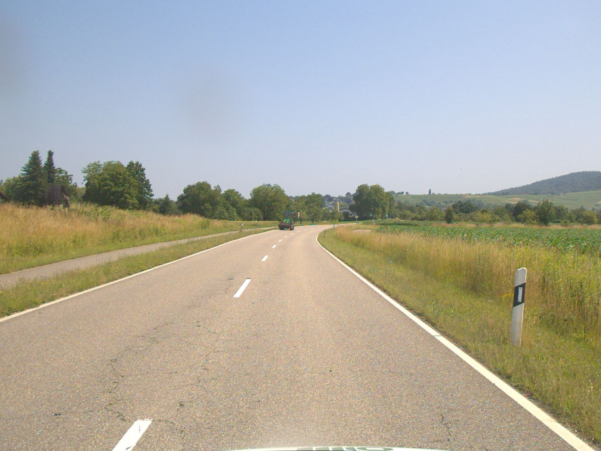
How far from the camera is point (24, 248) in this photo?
78.0ft

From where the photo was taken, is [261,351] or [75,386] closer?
[75,386]

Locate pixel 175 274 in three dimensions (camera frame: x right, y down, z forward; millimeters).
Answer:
(-3574, 1326, 17454)

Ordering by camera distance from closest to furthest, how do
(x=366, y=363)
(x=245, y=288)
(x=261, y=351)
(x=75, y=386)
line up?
(x=75, y=386) < (x=366, y=363) < (x=261, y=351) < (x=245, y=288)

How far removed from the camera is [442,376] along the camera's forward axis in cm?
619

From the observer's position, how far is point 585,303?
8957 millimetres

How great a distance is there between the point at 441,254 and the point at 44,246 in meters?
16.7

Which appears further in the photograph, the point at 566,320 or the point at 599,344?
the point at 566,320

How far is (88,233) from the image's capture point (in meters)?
31.4

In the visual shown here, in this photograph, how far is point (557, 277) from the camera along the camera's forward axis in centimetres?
1127

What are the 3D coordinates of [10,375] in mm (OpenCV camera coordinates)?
(-2802, 1383, 5932)

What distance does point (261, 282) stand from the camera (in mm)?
15618

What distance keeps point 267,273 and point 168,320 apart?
29.7ft

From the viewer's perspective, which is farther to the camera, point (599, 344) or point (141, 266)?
point (141, 266)

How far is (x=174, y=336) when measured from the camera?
26.7 feet

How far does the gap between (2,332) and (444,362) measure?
19.0ft

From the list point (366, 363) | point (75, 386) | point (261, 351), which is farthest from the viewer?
point (261, 351)

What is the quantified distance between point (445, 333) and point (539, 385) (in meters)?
2.89

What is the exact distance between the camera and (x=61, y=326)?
876 centimetres

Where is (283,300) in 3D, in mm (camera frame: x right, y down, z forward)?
(-332, 1419, 12127)

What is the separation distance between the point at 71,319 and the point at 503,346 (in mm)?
6247

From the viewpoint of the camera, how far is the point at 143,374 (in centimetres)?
606

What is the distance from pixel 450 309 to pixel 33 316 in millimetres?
6654
